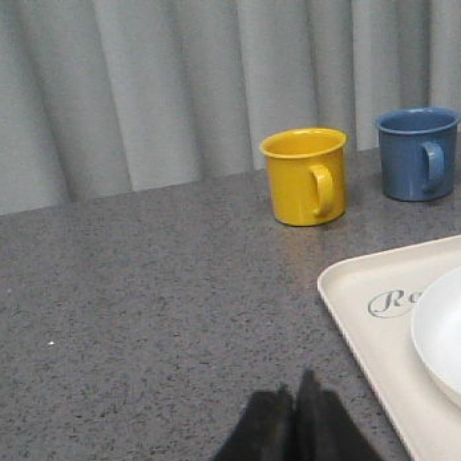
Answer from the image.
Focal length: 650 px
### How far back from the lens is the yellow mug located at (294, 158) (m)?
It's roughly 0.556 metres from the lens.

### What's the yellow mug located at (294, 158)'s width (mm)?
Just about 68 millimetres.

